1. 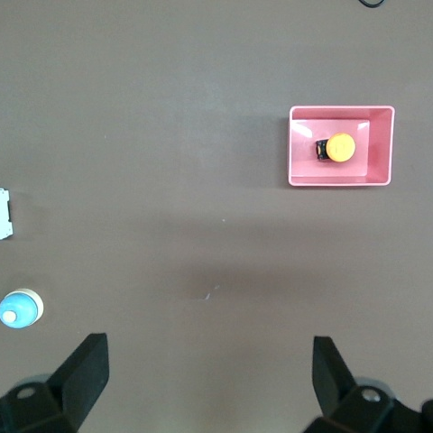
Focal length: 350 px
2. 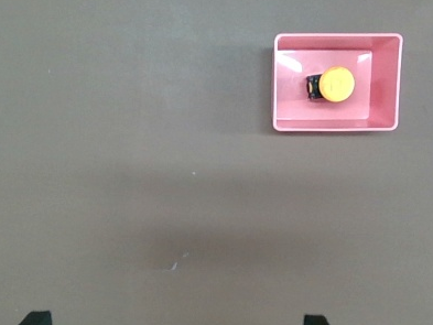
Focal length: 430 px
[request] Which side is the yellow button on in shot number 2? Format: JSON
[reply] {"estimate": "right"}
